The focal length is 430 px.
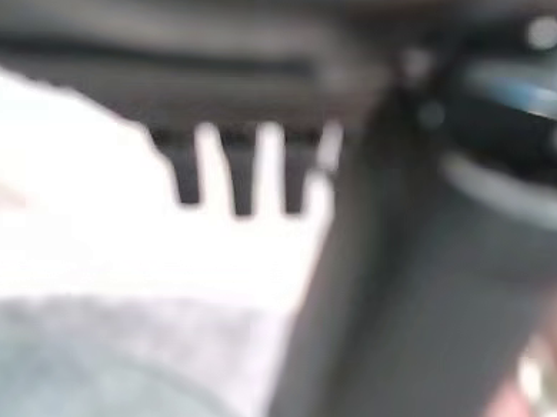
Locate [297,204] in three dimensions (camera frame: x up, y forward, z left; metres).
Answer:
(0.001, 0.135, -0.006)

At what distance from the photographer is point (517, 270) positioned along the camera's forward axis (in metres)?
0.045

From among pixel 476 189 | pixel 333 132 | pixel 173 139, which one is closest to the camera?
pixel 476 189

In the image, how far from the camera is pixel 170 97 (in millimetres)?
62

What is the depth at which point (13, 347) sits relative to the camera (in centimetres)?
15.1

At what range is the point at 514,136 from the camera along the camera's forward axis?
5.0 cm

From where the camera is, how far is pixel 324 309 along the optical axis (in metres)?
0.060

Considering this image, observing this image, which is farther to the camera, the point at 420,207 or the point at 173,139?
the point at 173,139

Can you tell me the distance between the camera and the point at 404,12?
0.045m

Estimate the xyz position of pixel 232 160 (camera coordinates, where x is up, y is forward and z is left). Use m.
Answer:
(0.014, 0.131, 0.014)

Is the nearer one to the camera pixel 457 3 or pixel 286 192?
pixel 457 3

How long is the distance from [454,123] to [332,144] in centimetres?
5.9

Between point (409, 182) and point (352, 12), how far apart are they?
18 millimetres

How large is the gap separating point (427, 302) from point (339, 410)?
27mm

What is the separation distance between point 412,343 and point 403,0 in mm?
38

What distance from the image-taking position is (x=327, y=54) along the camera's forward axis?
0.051 meters

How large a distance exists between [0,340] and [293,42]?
155mm

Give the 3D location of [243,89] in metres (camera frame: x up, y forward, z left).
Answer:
(0.015, 0.058, 0.005)

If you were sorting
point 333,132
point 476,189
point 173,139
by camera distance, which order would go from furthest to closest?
point 173,139, point 333,132, point 476,189

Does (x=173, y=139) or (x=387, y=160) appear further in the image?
(x=173, y=139)

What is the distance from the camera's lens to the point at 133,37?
5.2 centimetres

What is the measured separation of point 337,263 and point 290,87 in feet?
0.077

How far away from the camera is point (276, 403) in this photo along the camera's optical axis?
0.079 meters
